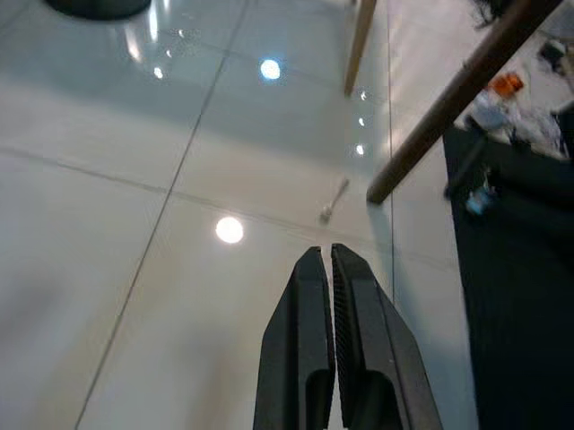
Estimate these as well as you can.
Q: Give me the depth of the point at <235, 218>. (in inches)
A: 32.7 inches
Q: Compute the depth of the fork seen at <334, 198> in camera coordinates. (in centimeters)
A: 92.8 centimeters
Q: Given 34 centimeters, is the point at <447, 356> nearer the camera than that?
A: No
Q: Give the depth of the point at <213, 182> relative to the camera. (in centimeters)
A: 86.5 centimeters
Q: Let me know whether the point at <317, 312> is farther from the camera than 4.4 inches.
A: No
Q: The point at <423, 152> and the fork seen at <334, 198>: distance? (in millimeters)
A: 249 millimeters
